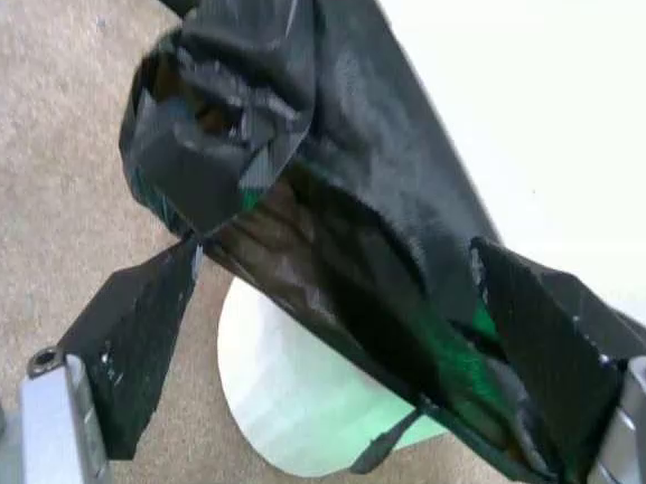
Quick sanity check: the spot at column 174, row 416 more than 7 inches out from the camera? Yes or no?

yes

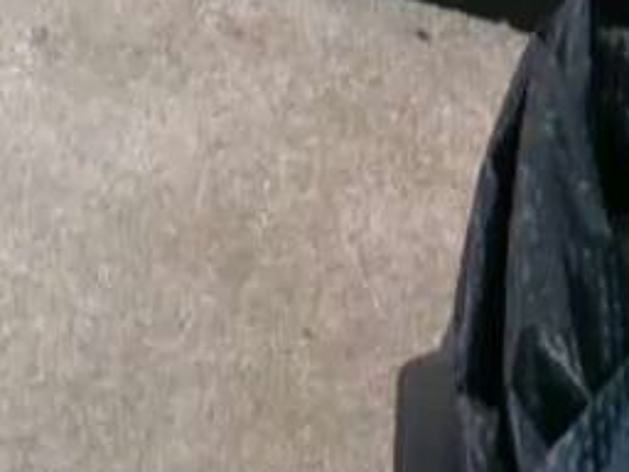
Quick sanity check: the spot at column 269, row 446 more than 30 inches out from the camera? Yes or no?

no

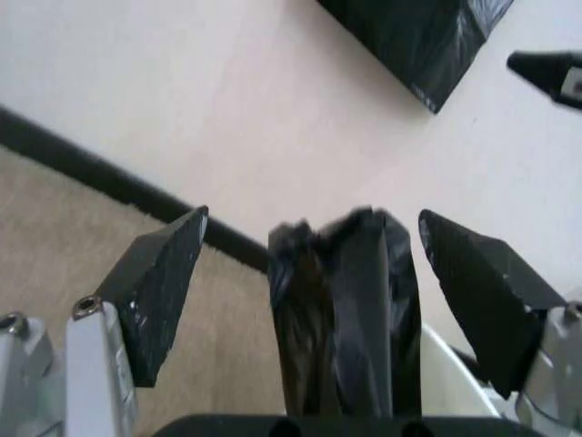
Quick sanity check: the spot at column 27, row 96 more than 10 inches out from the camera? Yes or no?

yes

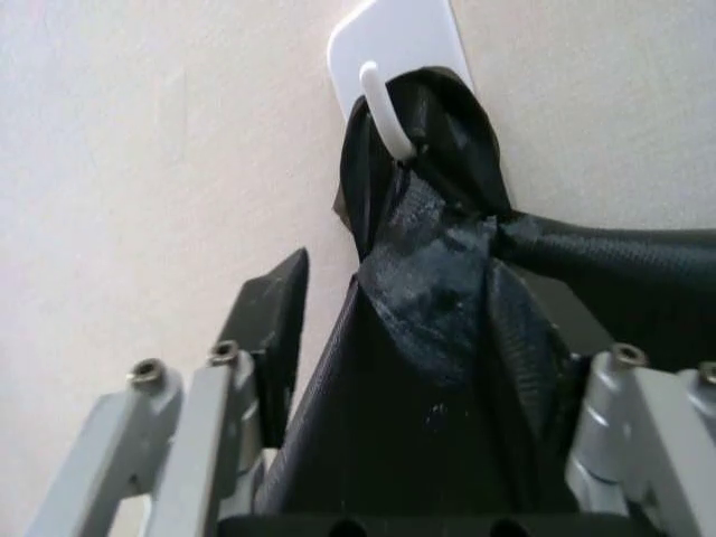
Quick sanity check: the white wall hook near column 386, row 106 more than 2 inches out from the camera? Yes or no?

yes

